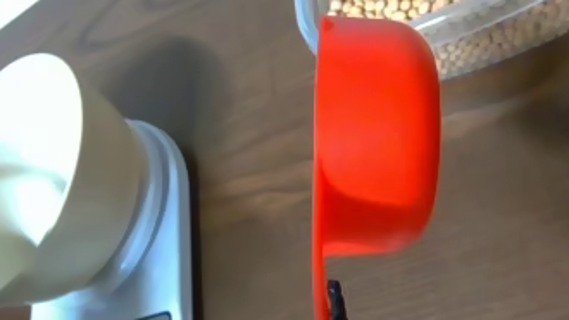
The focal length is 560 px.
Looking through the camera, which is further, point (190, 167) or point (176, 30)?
point (176, 30)

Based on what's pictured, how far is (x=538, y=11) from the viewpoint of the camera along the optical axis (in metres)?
0.251

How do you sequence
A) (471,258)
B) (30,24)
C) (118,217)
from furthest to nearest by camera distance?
(30,24) → (118,217) → (471,258)

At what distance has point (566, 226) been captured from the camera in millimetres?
251

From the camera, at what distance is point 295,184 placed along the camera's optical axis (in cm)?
35.1

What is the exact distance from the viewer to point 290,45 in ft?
1.309

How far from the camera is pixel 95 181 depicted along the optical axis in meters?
0.325

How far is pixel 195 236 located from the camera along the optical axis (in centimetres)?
38.5

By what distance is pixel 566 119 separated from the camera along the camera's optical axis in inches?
10.60

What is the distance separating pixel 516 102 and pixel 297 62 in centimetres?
15.4

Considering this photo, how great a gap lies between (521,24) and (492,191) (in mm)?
81

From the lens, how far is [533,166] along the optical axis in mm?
270

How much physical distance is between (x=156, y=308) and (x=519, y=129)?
0.240 metres

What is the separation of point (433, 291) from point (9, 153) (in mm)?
327

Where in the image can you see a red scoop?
(378, 133)

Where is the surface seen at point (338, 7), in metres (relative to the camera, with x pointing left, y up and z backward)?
(-0.030, 0.080, -0.305)

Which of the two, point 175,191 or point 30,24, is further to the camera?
point 30,24

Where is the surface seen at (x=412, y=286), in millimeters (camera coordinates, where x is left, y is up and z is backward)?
(-67, -66, -283)
